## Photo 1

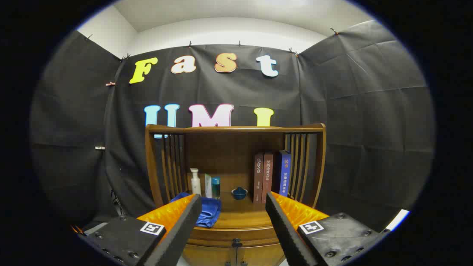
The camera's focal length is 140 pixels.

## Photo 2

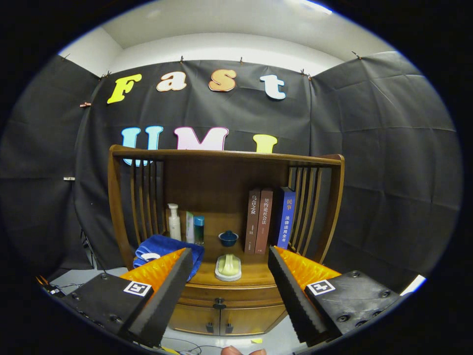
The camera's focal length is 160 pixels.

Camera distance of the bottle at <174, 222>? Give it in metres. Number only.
0.53

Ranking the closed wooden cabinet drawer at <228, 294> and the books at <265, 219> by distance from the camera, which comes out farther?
books

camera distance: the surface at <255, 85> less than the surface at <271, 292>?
no

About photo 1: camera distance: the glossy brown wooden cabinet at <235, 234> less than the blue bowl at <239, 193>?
yes

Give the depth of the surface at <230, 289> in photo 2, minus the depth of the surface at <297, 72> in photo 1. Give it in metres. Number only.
-0.89

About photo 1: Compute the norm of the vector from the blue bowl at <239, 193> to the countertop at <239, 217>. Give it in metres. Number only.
0.16

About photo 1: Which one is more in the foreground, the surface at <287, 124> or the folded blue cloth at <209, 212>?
folded blue cloth at <209, 212>

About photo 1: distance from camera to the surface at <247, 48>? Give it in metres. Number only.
1.19

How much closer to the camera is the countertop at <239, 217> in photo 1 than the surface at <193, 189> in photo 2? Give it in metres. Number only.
0.20

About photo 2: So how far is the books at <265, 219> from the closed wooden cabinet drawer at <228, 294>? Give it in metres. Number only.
0.29

